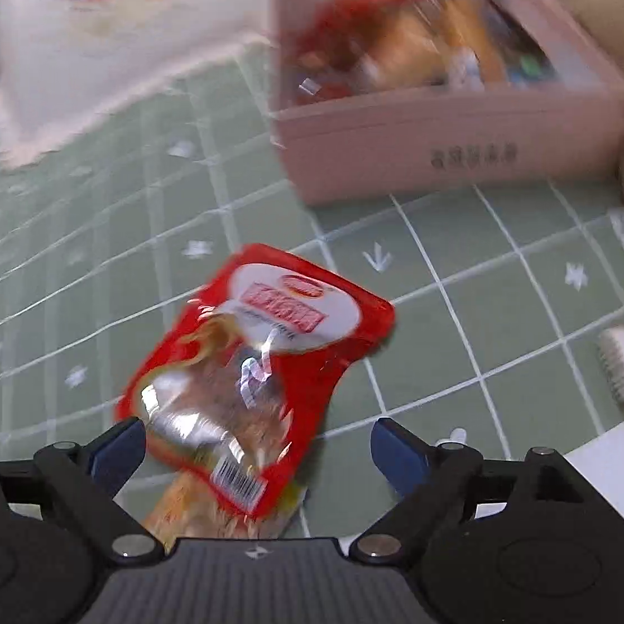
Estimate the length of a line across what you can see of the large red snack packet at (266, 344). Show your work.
Real size ≈ 12.0 cm
Edge pixels: (186, 468), (318, 266)
Size in the image = √((318 − 186)² + (468 − 266)²) = 241 px
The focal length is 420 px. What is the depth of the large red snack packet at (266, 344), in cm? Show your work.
Depth = focal length × real size ÷ size in the image = 420 × 12.0 ÷ 241 = 20.9 cm
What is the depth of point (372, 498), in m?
0.176
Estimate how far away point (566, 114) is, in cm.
15.8
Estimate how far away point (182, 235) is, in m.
0.281
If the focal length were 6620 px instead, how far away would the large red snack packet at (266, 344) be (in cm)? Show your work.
Depth = focal length × real size ÷ size in the image = 6620 × 12.0 ÷ 241 = 329.6 cm
